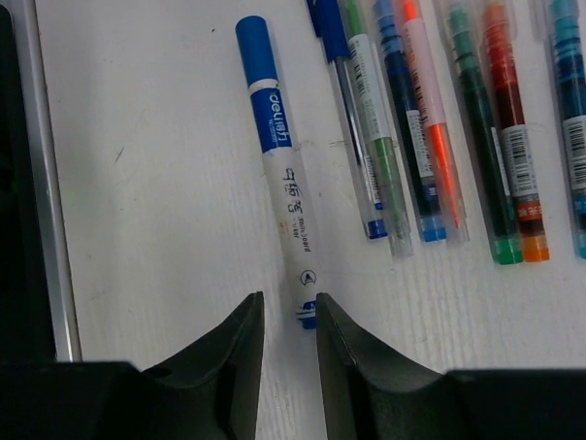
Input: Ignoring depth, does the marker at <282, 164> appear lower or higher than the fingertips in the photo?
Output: Higher
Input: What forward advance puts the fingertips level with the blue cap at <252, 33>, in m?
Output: About 0.103 metres
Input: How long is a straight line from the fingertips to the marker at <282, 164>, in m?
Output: About 0.055 metres
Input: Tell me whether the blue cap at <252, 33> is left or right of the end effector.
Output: Left
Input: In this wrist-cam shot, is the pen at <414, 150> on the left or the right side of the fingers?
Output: Right
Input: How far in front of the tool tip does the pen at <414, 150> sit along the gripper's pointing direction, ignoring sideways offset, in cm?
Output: About 5.5 centimetres
